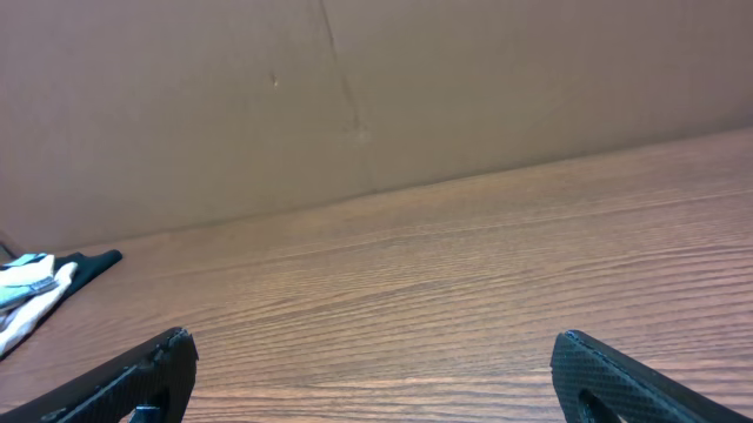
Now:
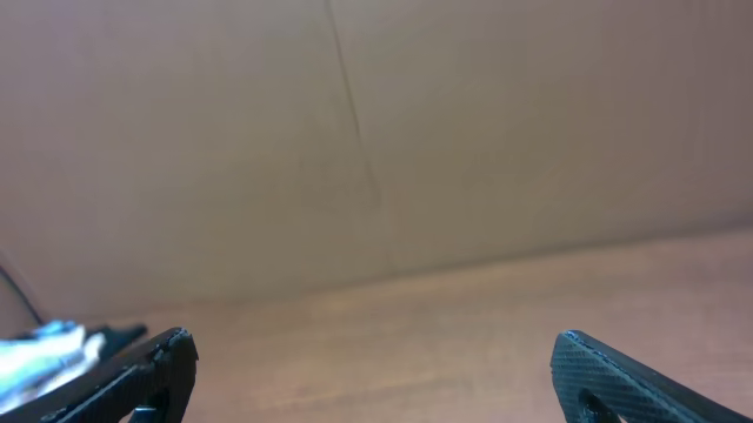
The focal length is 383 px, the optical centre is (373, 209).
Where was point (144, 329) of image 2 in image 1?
[118, 256]
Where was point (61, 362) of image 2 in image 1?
[33, 289]
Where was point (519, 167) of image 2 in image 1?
[505, 68]
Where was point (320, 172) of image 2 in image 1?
[290, 79]
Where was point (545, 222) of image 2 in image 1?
[531, 130]
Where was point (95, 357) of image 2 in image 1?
[68, 283]
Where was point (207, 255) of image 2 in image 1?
[177, 178]
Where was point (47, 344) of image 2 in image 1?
[17, 274]
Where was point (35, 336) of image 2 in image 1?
[7, 268]
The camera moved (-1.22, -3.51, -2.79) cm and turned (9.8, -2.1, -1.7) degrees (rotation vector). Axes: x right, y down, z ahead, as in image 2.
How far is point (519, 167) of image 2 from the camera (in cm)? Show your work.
Same point in image 1: (505, 68)
Lens distortion: small
Corrected for the turn = (505, 68) rotated by (-9.8, 2.1, 1.7) degrees = (518, 141)
Disparity in y = 141 - 167 = -26 px
Pixels from centre = 141 - 209 = -68 px
Depth = (focal length × move down - pixels from centre × move ahead) / disparity = (383 × (-3.51) - (-68) × (-2.79)) / (-26) = (-1344.33 - 189.72) / (-26) = -1534.05 / (-26) = 59.0 cm
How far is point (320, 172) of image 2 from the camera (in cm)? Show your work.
Same point in image 1: (290, 79)
Lens distortion: small
Corrected for the turn = (290, 79) rotated by (-9.8, 2.1, 1.7) degrees = (311, 147)
Disparity in y = 147 - 172 = -25 px
Pixels from centre = 147 - 209 = -62 px
Depth = (focal length × move down - pixels from centre × move ahead) / disparity = (383 × (-3.51) - (-62) × (-2.79)) / (-25) = (-1344.33 - 172.98) / (-25) = -1517.31 / (-25) = 60.7 cm
